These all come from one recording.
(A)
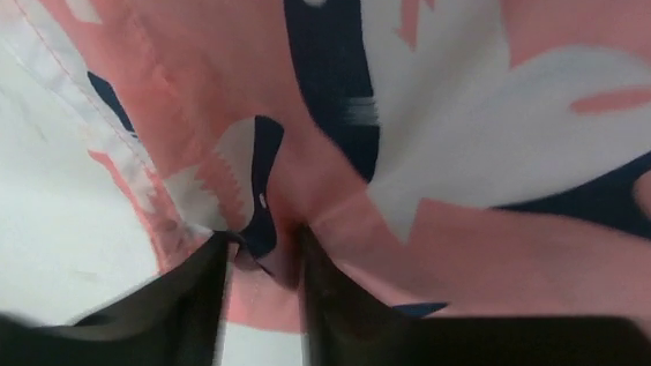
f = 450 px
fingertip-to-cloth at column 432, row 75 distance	7.4 centimetres
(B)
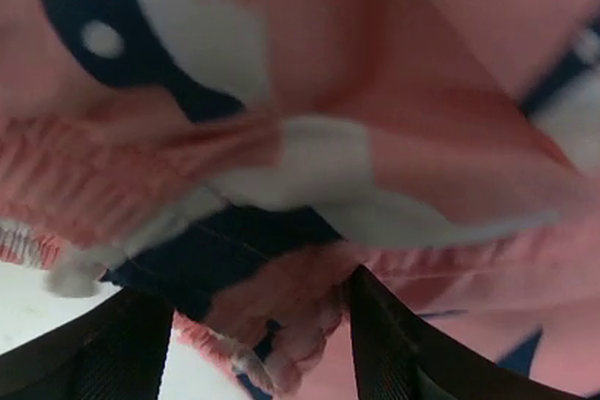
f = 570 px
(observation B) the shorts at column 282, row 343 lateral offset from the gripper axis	0.5 centimetres right
